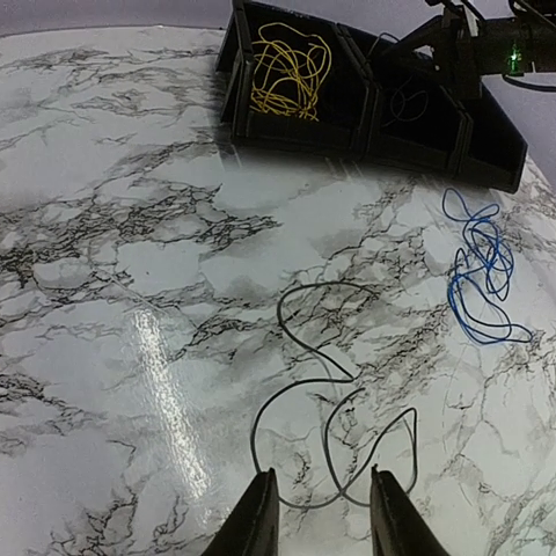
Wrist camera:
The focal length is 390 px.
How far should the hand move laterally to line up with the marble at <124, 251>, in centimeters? left 13.2 cm
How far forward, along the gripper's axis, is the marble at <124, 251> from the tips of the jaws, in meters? 0.162 m
